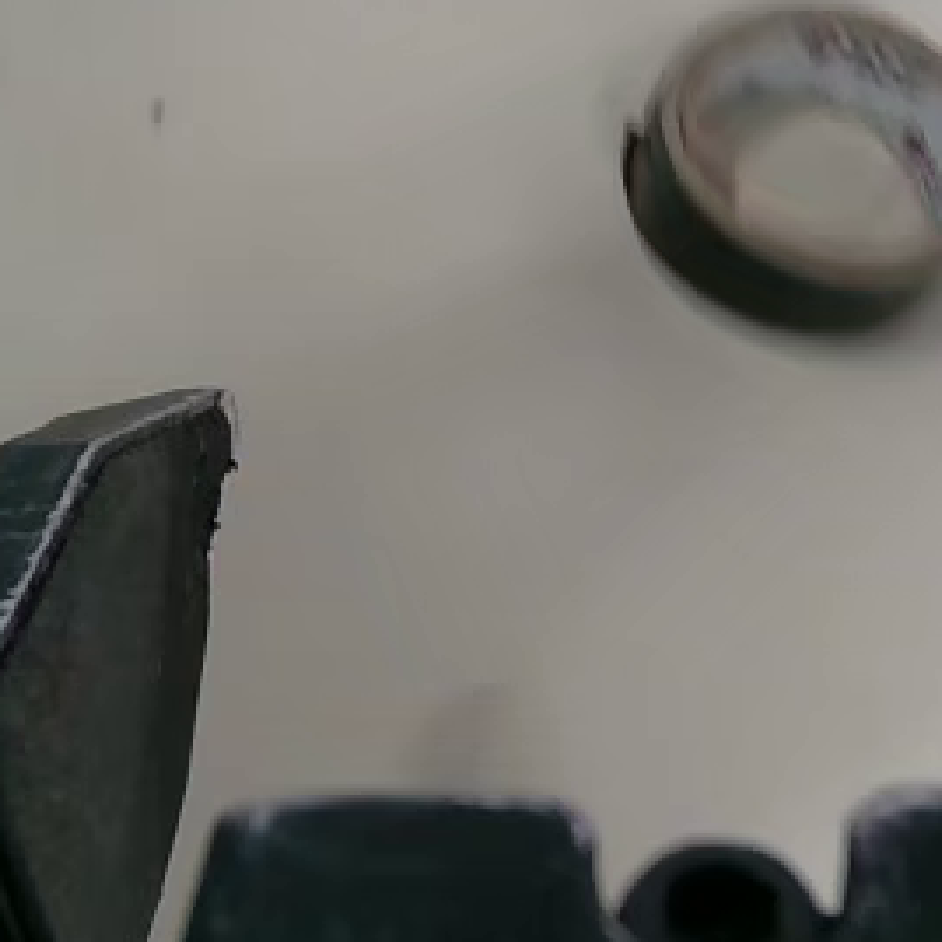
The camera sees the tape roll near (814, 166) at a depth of 20.6 cm.
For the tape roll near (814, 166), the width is 5.1 cm.
